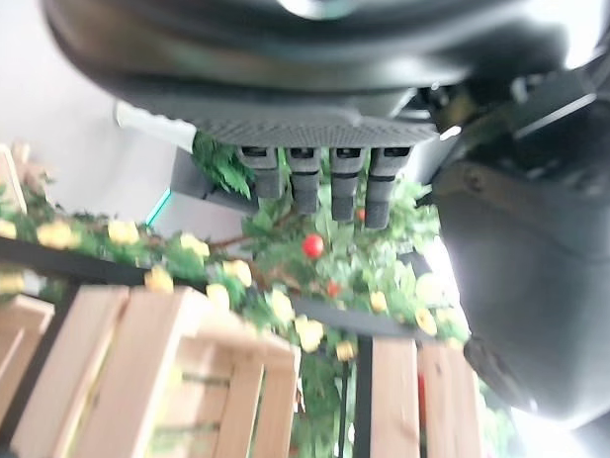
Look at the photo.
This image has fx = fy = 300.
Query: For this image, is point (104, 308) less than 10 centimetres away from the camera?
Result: No.
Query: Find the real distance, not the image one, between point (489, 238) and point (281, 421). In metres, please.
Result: 0.61 metres.
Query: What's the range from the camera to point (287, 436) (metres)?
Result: 0.54 metres.
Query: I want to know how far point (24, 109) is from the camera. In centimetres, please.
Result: 109 centimetres.
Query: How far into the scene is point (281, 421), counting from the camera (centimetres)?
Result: 56 centimetres.
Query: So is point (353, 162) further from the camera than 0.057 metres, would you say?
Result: Yes.
